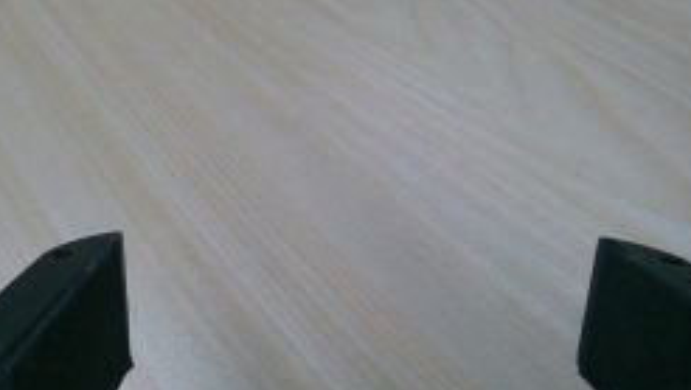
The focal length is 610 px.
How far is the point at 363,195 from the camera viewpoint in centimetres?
17.2

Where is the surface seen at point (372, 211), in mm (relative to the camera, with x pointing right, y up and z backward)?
(7, -5, -168)

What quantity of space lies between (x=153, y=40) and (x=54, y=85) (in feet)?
0.12

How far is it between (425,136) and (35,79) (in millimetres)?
139

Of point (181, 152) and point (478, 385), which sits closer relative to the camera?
point (478, 385)

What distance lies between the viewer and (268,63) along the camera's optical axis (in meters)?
0.20

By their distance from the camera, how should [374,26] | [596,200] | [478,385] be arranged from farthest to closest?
[374,26]
[596,200]
[478,385]

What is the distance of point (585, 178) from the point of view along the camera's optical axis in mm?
169

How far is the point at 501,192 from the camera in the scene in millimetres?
169

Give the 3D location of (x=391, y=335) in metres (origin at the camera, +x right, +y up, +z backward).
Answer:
(0.011, -0.034, -0.148)

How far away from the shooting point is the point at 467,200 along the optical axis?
0.17 meters

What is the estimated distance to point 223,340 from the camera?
0.492ft

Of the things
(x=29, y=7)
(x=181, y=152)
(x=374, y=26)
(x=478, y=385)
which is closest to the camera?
(x=478, y=385)

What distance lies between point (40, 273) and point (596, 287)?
0.08 metres

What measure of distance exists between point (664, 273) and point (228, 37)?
16.7 centimetres

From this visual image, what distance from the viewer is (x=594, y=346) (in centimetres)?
9.9

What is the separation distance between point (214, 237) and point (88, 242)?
76 mm

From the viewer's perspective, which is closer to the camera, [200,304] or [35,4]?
[200,304]

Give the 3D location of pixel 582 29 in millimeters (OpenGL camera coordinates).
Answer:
(74, 52, -201)

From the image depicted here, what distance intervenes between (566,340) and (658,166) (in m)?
0.06

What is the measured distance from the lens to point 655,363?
3.29 inches

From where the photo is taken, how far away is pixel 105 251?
89 millimetres

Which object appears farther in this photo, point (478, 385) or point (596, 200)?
point (596, 200)
